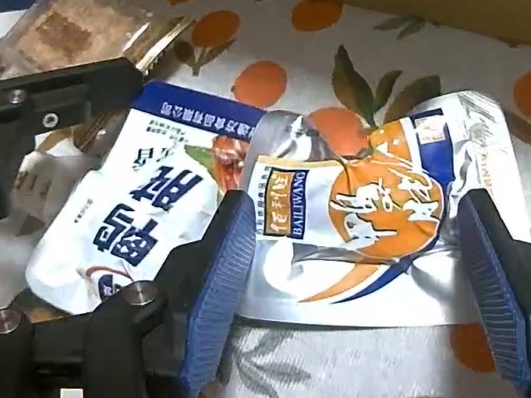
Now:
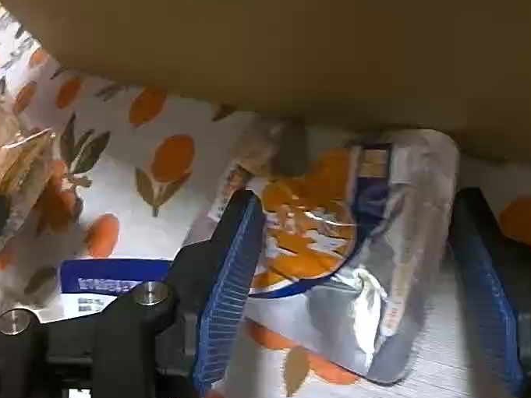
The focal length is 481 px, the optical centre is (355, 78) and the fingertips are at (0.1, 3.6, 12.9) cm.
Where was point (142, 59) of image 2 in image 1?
out of view
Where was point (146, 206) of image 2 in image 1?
[187, 68]
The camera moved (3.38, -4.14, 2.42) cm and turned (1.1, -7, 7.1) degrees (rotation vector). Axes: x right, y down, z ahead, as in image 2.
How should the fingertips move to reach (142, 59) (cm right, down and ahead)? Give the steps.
Match in image 1: out of view, so can't triangulate
Estimated depth ≈ 17.3 cm
Right of the camera ≈ -8.2 cm
Down from the camera ≈ -0.7 cm
From the fingertips = (right, down, depth) - fingertips = (-8.2, -0.7, 17.3) - (0.1, 3.6, 12.9) = (-8.3, -4.3, 4.4) cm
Between the fingers? no
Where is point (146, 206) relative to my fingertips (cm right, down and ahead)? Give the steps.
Match in image 1: (187, 68)
Lens distortion: too large to triangulate
Estimated depth ≈ 16.3 cm
Right of the camera ≈ -7.8 cm
Down from the camera ≈ 4.8 cm
From the fingertips = (right, down, depth) - fingertips = (-7.8, 4.8, 16.3) - (0.1, 3.6, 12.9) = (-7.9, 1.2, 3.4) cm
Between the fingers? no
